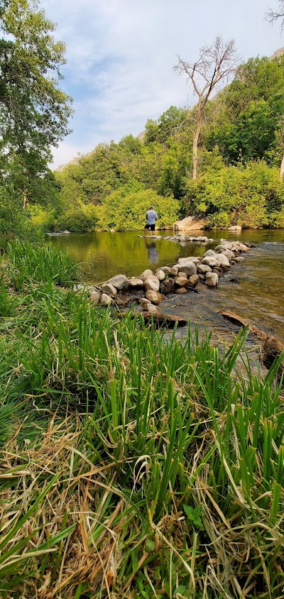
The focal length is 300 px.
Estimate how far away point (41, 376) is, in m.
2.001
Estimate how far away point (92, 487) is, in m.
1.669
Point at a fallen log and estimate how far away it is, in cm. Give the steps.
Location: (157, 318)
Edge pixels: (116, 312), (187, 323)
Span in the image = √((187 − 116)² + (323 − 312)²) = 72 px
True span ≈ 88.0 cm
Distance from the camera = focal length × true span / span in the image = 300 × 88.0 / 72 = 366.7 cm
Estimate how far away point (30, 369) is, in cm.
200.2
